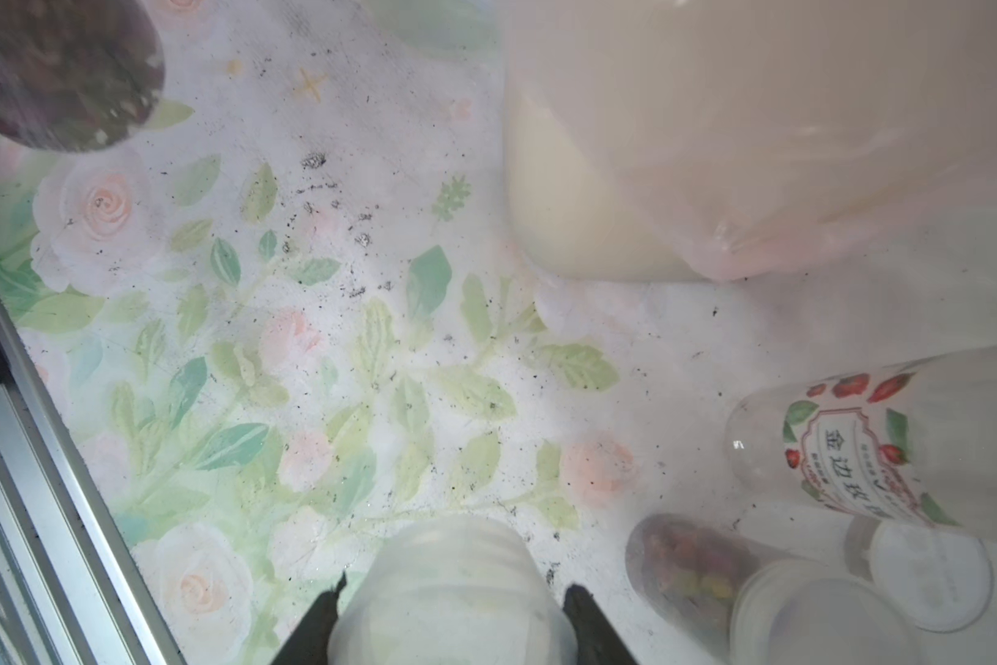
Question: How far from the camera would you say the red-and-white label @ (887, 448) is? Roughly is fine. Reply in plain English.
Answer: 157 millimeters from the camera.

Question: Left or right of the claw is the red-and-white label @ (887, 448)? Reply in plain English.
Answer: Right, as far as I can tell.

